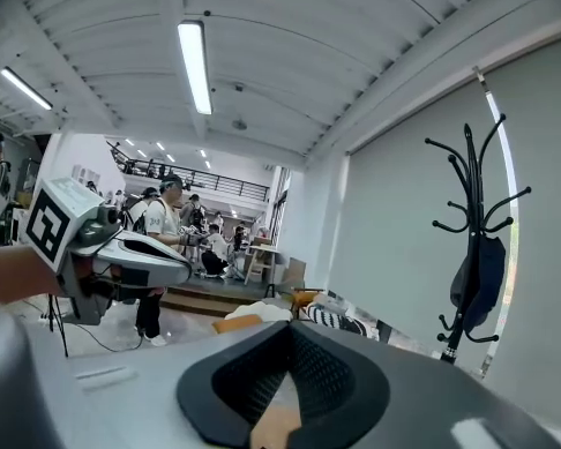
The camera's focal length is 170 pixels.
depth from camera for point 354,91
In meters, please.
1.583
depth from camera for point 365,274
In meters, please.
1.488
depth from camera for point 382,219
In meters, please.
1.430
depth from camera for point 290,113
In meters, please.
2.219
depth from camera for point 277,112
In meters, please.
2.237
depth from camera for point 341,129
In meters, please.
2.018
